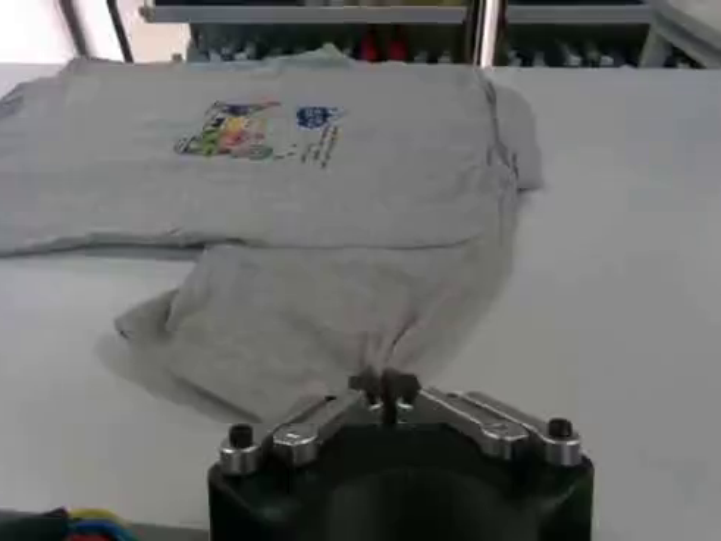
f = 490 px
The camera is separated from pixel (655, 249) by 12.4 inches.
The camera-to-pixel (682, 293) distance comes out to 11.1 inches.
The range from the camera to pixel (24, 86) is 25.1 inches.
